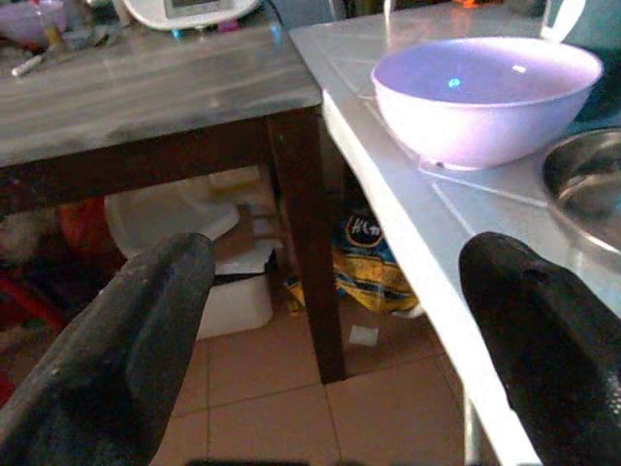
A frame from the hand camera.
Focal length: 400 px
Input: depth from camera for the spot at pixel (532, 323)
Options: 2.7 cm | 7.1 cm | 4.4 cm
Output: 7.1 cm
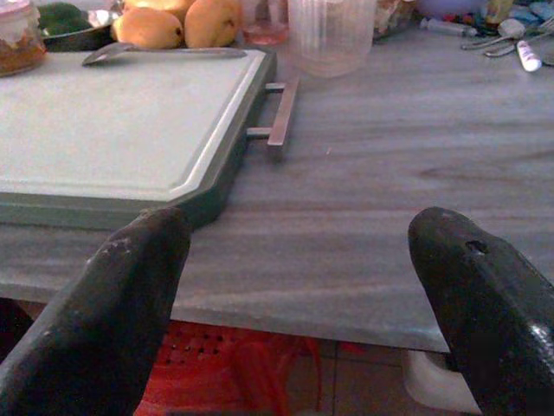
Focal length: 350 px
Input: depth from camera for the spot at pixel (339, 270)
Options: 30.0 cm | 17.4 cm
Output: 17.4 cm
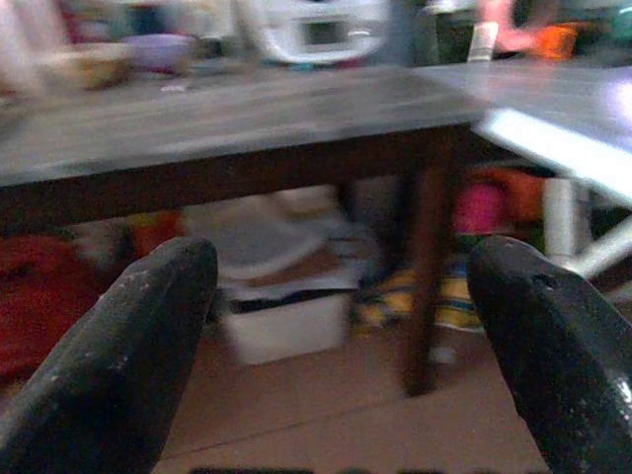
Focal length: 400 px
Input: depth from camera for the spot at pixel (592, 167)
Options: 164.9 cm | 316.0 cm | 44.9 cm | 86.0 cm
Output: 44.9 cm
